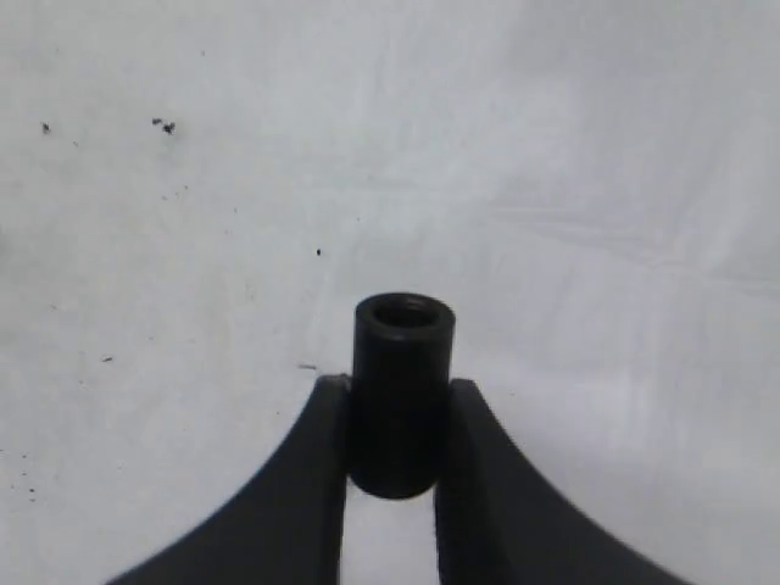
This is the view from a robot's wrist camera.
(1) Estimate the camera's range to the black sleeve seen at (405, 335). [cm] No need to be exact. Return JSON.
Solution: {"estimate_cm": 10}
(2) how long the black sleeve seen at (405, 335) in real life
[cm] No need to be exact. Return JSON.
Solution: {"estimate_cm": 4}
